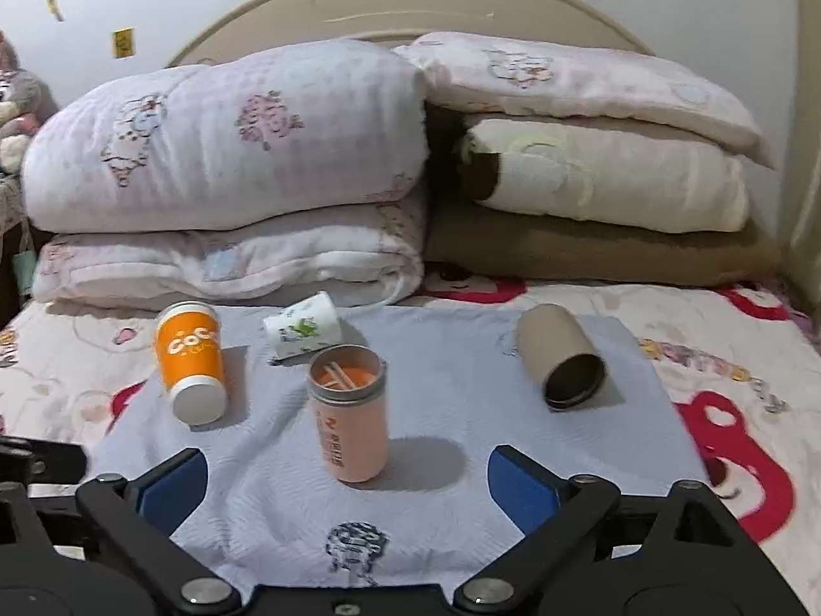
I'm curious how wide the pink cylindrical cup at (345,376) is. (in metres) Just about 0.057 metres.
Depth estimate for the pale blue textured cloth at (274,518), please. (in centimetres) Maybe 39.1 centimetres.
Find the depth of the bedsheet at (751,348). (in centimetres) Roughly 52.7 centimetres from the viewpoint.
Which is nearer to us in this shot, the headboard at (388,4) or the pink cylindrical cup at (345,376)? Pretty sure it's the pink cylindrical cup.
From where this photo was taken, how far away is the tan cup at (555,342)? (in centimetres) 45.2 centimetres, roughly.
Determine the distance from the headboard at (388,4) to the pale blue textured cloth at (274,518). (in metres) 1.041 metres
